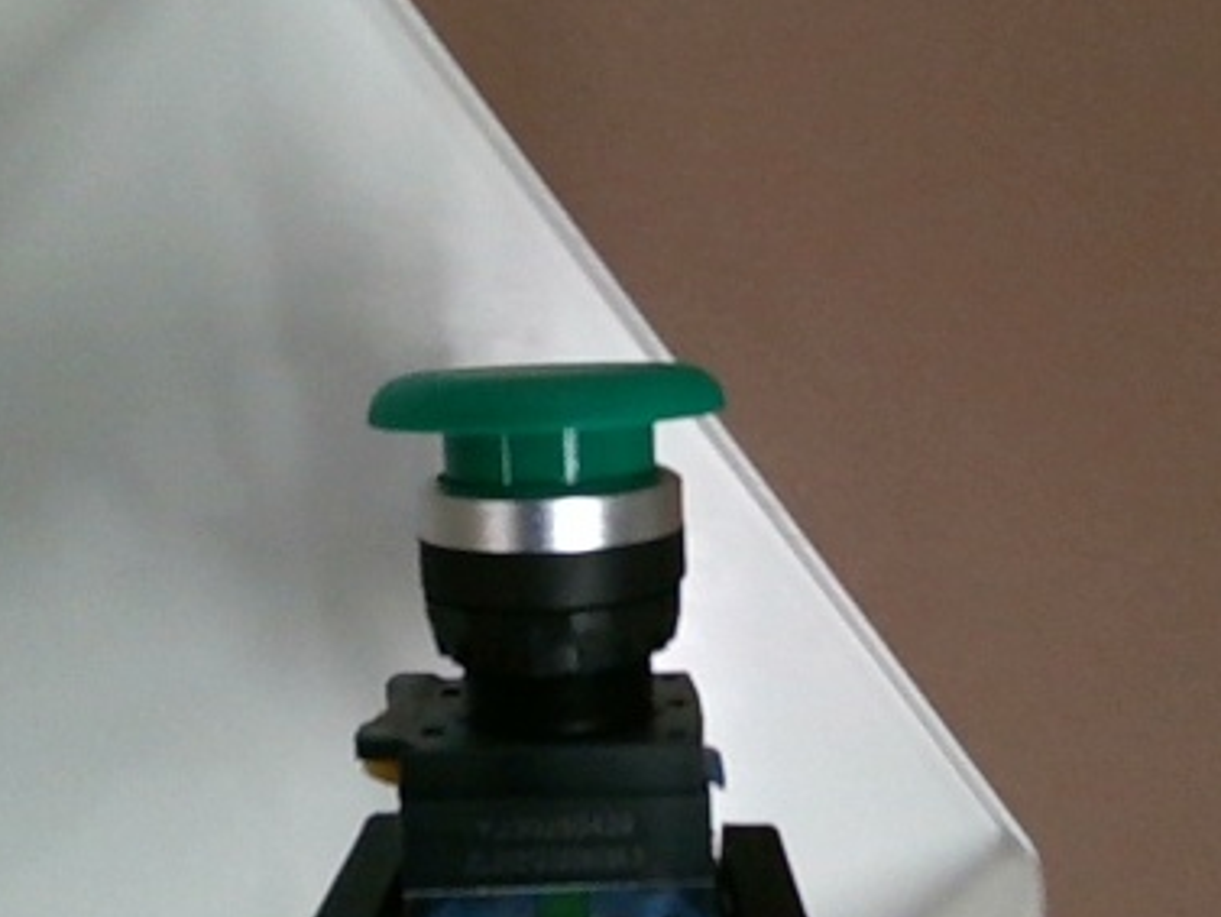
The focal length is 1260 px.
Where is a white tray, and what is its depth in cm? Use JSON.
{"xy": [56, 166], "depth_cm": 22.2}
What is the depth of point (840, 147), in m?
0.32
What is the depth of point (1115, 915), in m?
0.34
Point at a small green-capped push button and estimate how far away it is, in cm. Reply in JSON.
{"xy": [532, 432], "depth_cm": 13.4}
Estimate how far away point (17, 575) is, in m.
0.22
